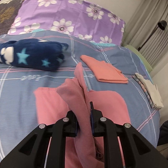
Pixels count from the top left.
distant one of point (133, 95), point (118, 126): point (133, 95)
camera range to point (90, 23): 0.735 m
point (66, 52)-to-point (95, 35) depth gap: 0.392 m
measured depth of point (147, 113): 0.286 m
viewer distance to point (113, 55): 0.632 m
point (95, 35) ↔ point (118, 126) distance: 0.984 m
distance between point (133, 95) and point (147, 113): 0.134 m
